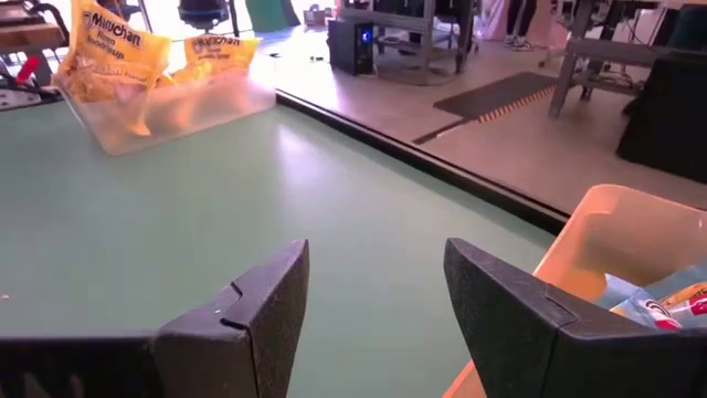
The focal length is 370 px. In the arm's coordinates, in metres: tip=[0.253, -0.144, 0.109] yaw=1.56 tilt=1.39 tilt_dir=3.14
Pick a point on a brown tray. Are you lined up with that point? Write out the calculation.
Brown tray: at (619, 237)
Where the gripper would land if it went straight down: below the image
Offset right in the image: about 0.163 m
Offset up in the image: about 0.110 m
Image right, in the arm's axes = (cos(yaw), sin(yaw)) = (cos(1.56), sin(1.56)) = (0.011, 1.000)
Image up, in the arm's axes = (-sin(yaw), cos(yaw)) = (-1.000, 0.011)
Move = offset right * image right + offset up * image up = 0.163 * (0.011, 1.000) + 0.110 * (-1.000, 0.011) = (-0.108, 0.164) m
Goal = tip + move = (0.253, -0.144) + (-0.108, 0.164) = (0.145, 0.020) m
Distance to move = sqrt((-0.108)^2 + 0.164^2) = 0.196 m
Lined up (within 0.02 m)? 0.196 >= 0.02, so no
